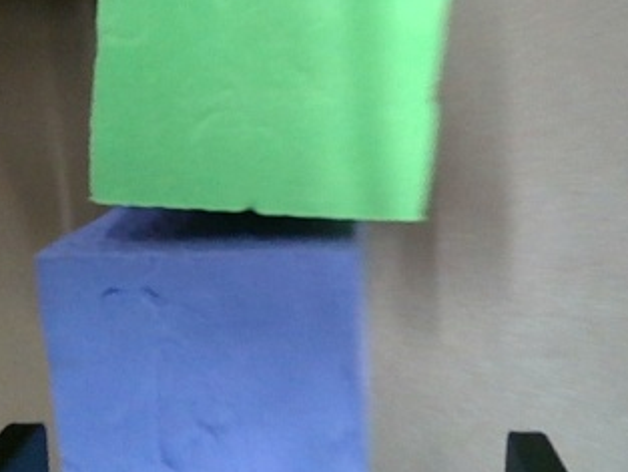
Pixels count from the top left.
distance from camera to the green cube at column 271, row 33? 4.8 inches
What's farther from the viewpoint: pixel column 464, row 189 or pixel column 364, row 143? Pixel column 464, row 189
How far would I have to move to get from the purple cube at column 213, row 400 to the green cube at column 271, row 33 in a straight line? 2.4 inches
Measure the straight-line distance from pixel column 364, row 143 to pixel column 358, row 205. 0.4 inches
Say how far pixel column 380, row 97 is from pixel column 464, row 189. 2.9 inches
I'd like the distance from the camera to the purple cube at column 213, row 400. 5.2 inches
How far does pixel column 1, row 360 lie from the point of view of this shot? 8.3 inches
